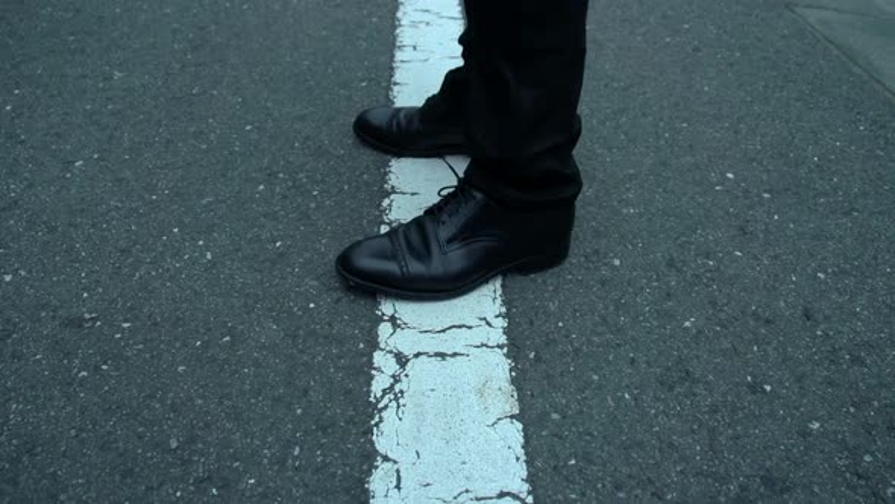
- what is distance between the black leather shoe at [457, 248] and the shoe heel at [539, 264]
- 4.4 in
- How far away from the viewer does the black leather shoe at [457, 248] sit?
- 41.1 in
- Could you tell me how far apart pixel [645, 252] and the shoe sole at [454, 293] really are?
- 10.4 in
